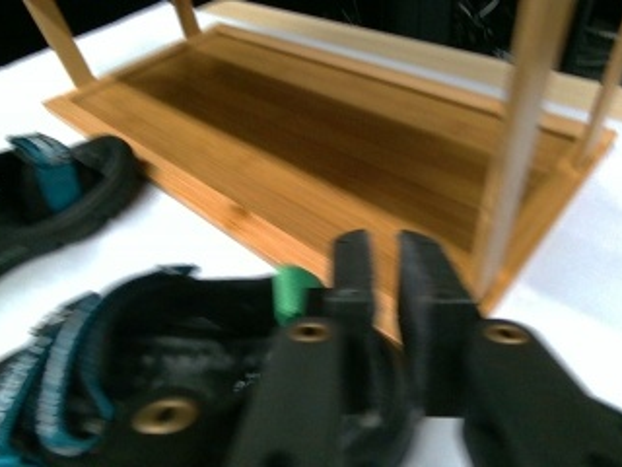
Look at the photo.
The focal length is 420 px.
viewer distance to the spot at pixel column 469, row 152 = 11.5 in.
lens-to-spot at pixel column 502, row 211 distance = 6.3 in.
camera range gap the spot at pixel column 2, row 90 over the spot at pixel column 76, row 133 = 4.2 in.
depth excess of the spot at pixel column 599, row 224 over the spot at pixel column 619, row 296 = 1.3 in.
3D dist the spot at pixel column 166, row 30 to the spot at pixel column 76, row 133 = 9.5 in.
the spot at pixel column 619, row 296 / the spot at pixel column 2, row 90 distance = 24.9 in.
